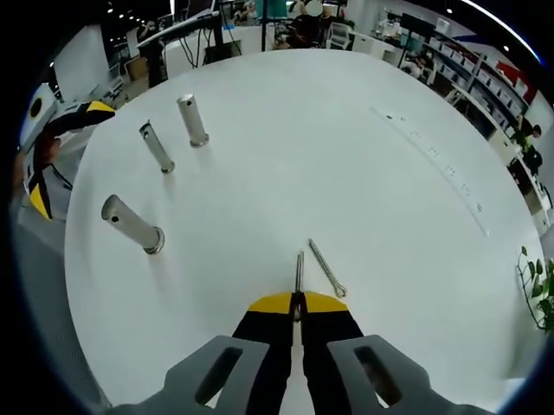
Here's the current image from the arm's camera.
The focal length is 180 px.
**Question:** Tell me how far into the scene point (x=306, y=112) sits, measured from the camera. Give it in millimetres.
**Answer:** 233

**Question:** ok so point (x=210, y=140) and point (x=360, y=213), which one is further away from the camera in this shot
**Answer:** point (x=210, y=140)

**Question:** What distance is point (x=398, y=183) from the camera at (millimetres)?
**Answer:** 181

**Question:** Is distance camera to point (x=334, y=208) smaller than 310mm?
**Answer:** Yep

